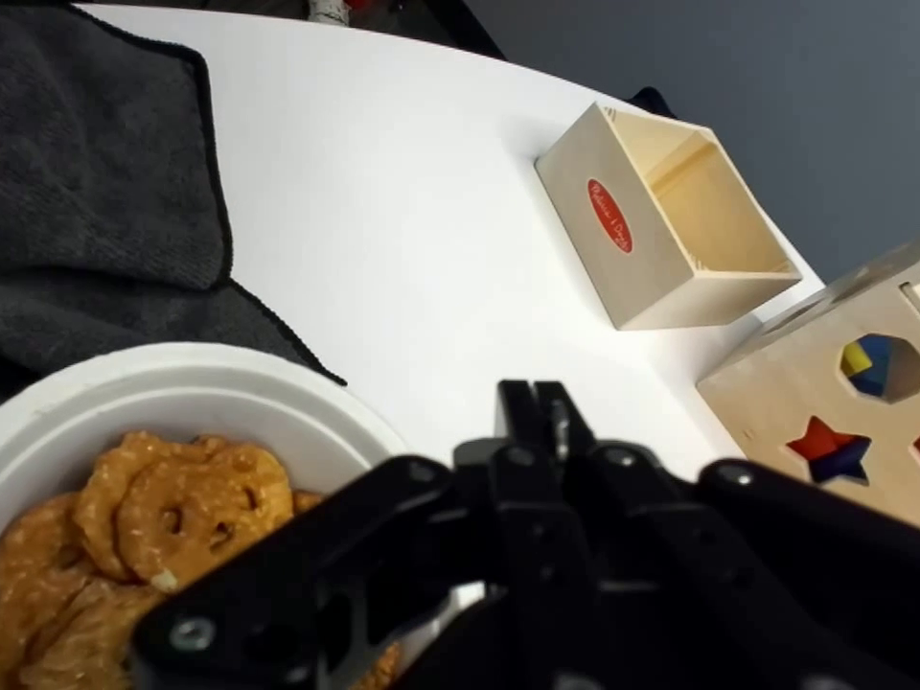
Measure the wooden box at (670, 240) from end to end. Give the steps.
Physical span ≈ 17.0 cm
Edge pixels: (592, 106), (720, 324)
Apparent span = √((720 − 592)² + (324 − 106)²) = 253 px
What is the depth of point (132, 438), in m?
0.200
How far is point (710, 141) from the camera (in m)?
0.504
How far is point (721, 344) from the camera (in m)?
0.487
